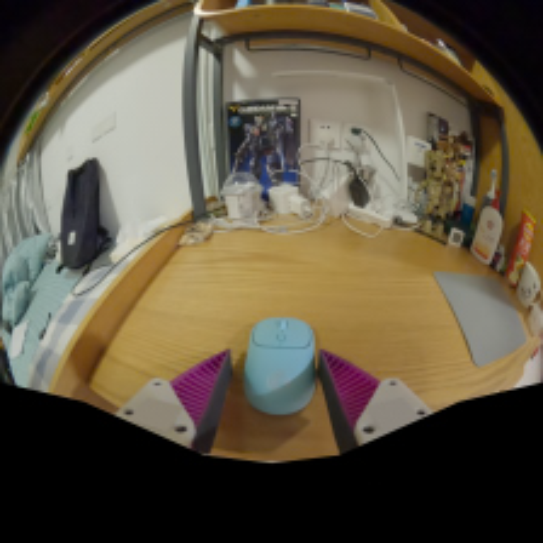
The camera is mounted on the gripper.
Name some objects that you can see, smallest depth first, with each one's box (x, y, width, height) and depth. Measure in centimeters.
1. white power adapter: [322, 175, 29, 43], 44.8 cm
2. Gundam model box: [225, 97, 76, 99], 45.4 cm
3. white power adapter: [288, 194, 25, 24], 46.9 cm
4. white power strip: [347, 204, 46, 24], 47.4 cm
5. white power adapter: [269, 184, 29, 29], 48.9 cm
6. white wall socket: [342, 124, 24, 29], 49.1 cm
7. white wall socket: [310, 119, 32, 29], 49.2 cm

